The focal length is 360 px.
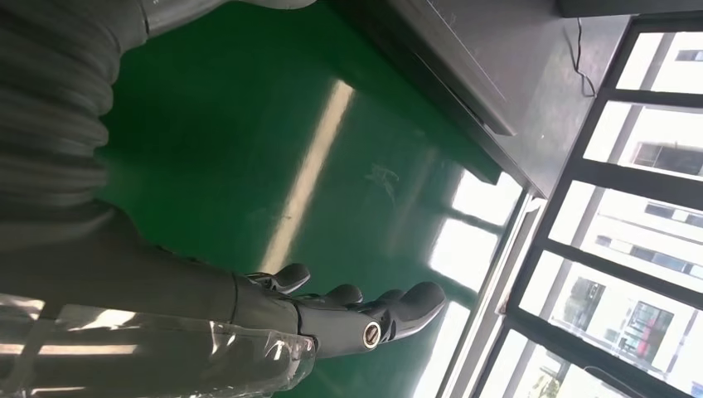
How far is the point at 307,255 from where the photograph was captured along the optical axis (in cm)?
38.2

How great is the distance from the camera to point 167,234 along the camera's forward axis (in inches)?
10.95

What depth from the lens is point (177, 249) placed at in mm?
286

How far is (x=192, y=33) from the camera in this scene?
24.8 centimetres
